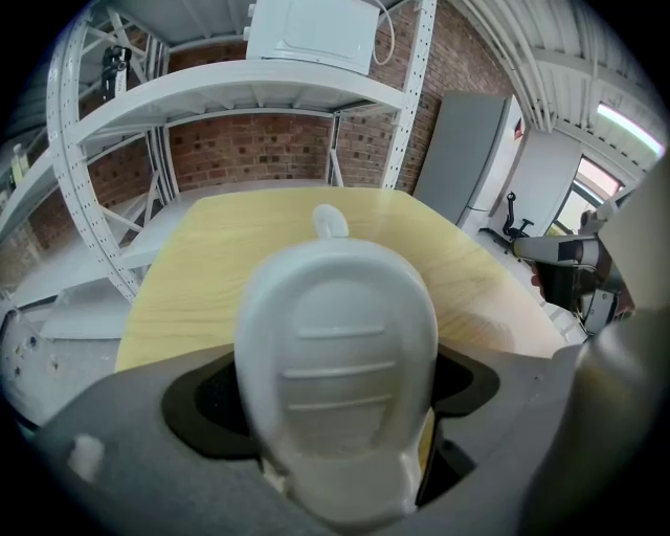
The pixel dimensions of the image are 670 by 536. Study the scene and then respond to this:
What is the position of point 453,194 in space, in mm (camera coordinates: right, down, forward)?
(856, -500, 933)

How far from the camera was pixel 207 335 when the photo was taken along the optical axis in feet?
0.367

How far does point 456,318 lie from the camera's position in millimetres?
159

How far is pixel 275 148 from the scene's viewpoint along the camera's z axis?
74.8 centimetres

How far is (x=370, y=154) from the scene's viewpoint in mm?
972

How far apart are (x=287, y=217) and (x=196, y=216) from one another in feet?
0.611

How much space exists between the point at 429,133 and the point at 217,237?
1.581m

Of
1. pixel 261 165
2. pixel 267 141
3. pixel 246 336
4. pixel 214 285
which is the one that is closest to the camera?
pixel 246 336

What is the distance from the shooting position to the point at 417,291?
0.082 metres

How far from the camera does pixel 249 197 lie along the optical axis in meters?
0.310

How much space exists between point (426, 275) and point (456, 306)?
0.192 ft

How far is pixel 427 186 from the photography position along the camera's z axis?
1.094m

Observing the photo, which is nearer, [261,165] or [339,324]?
[339,324]

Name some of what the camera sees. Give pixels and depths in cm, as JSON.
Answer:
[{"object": "white soap dish", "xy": [336, 344], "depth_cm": 7.7}]

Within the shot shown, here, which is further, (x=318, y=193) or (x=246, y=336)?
(x=318, y=193)

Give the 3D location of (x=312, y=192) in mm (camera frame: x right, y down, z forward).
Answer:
(-56, -173, 362)

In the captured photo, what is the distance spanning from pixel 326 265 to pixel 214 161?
1045 millimetres

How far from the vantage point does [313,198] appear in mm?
335
